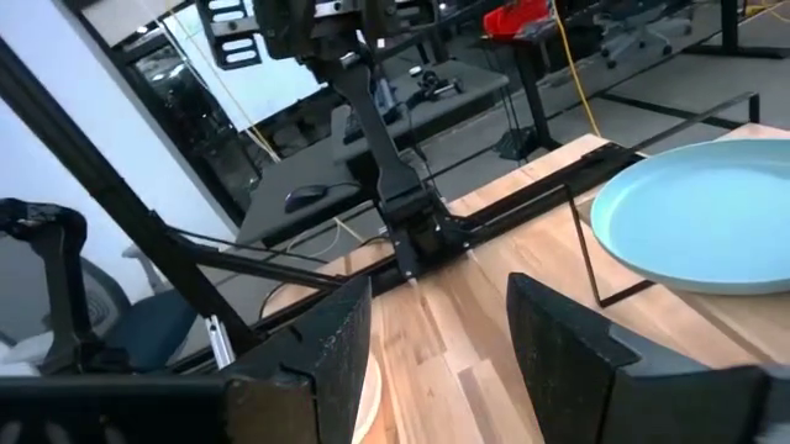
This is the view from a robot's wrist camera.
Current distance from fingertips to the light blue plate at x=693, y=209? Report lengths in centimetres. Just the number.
33.3
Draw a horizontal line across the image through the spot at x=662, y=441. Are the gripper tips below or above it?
above
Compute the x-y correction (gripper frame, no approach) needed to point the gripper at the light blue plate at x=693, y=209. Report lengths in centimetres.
right: 23.8, then down: 5.3
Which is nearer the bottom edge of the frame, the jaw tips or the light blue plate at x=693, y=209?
the jaw tips
